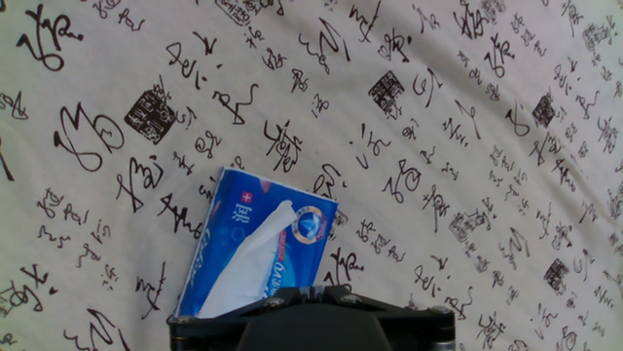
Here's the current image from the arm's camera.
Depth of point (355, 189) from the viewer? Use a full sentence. Point (355, 189) has a depth from the camera of 16.3 in.
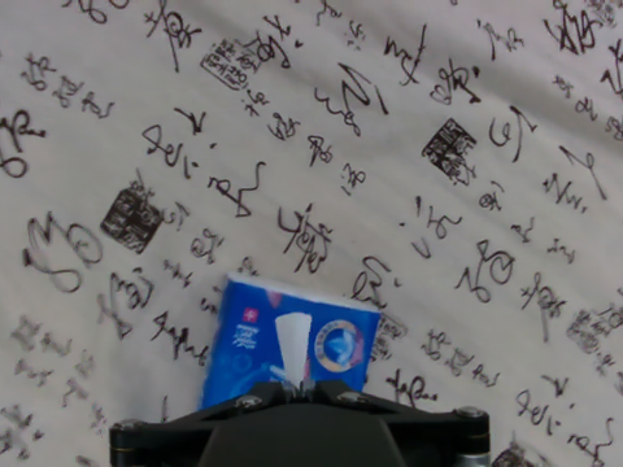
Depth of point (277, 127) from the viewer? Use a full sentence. Point (277, 127) has a depth from the camera of 15.0 in.
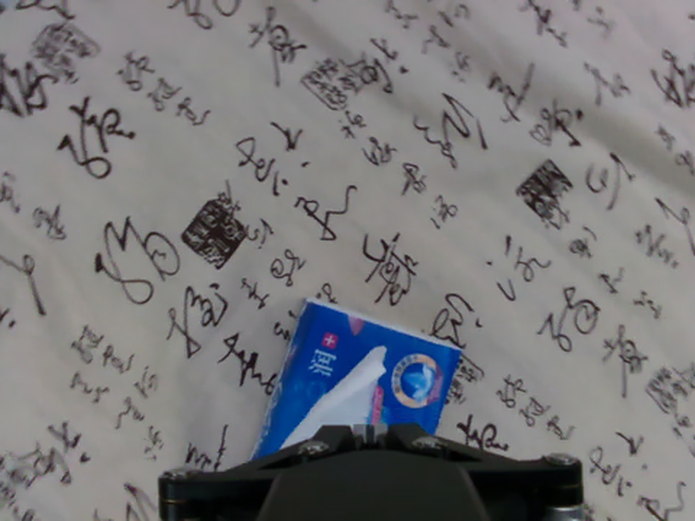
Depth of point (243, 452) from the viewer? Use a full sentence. Point (243, 452) has a depth from the camera of 15.5 in.
